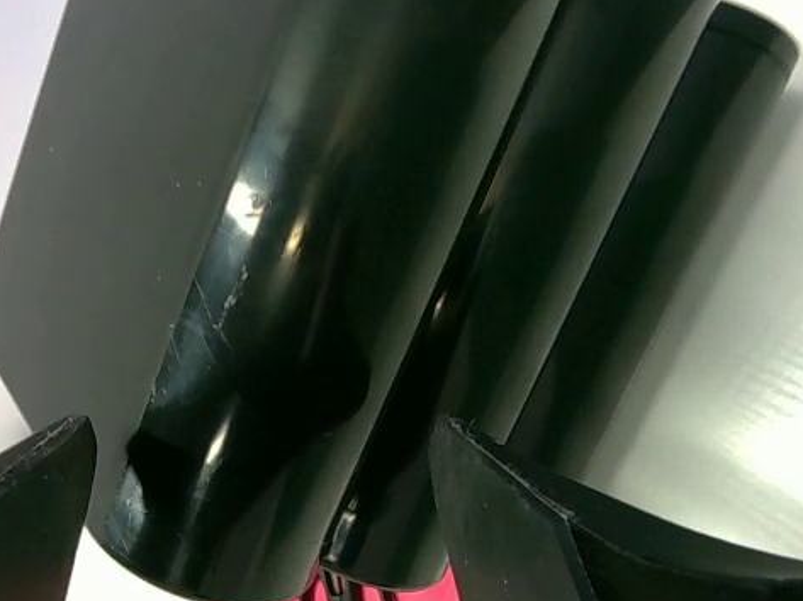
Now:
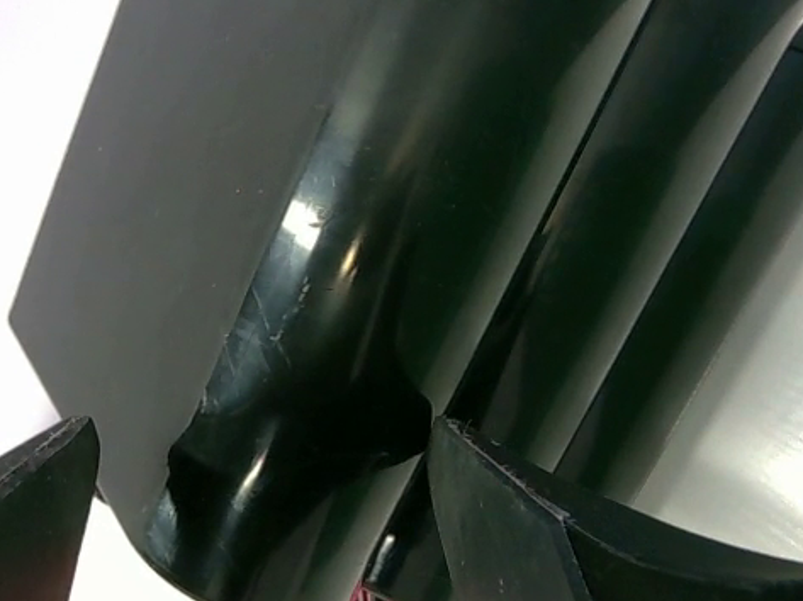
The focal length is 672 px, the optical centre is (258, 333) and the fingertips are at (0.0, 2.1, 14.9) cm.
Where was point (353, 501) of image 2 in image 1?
[306, 481]
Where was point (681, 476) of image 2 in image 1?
[633, 441]
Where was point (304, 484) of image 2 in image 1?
[257, 467]
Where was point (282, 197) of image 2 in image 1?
[221, 189]
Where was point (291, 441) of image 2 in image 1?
[245, 424]
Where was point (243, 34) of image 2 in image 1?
[185, 30]
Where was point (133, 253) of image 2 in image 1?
[83, 250]
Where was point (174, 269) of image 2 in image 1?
[121, 264]
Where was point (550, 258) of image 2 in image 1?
[492, 236]
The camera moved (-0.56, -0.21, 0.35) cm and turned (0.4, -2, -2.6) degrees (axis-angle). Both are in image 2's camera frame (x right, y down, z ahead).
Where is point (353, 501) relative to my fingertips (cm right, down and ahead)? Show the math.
In image 1: (306, 481)
Lens distortion: small
With the camera's turn undone = (306, 481) rotated by (-0.4, 2, 2.6) degrees = (323, 489)
Disparity in x = 323 - 353 = -30 px
Pixels from centre = 323 - 258 = 65 px
Depth = (focal length * move right - pixels from centre * move ahead) / disparity = (672 * (-0.56) - 65 * 0.35) / (-30) = (-376.32 - 22.75) / (-30) = -399.07 / (-30) = 13.3 cm
Right of the camera = (x - centre x) * depth / focal length = (353 - 258) * 13.3 / 672 = 1.9 cm
Down from the camera = (y - centre y) * depth / focal length = (501 - 333) * 13.3 / 672 = 3.3 cm
From the fingertips = (right, down, depth) - fingertips = (1.9, 3.3, 13.3) - (0.0, 2.1, 14.9) = (1.9, 1.2, -1.6) cm
Would closing now pinch that exact spot? yes
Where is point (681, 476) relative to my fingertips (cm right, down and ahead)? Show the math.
In image 1: (633, 441)
Lens distortion: small
With the camera's turn undone = (633, 441) rotated by (-0.4, 2, 2.6) degrees = (659, 466)
Disparity in x = 659 - 681 = -22 px
Pixels from centre = 659 - 258 = 401 px
Depth = (focal length * move right - pixels from centre * move ahead) / disparity = (672 * (-0.56) - 401 * 0.35) / (-22) = (-376.32 - 140.35) / (-22) = -516.67 / (-22) = 23.5 cm
Right of the camera ~ 15.0 cm
Down from the camera ~ 5.1 cm
From the fingertips = (right, down, depth) - fingertips = (15.0, 5.1, 23.5) - (0.0, 2.1, 14.9) = (15.0, 3.0, 8.6) cm
Would closing now pinch that exact spot? no
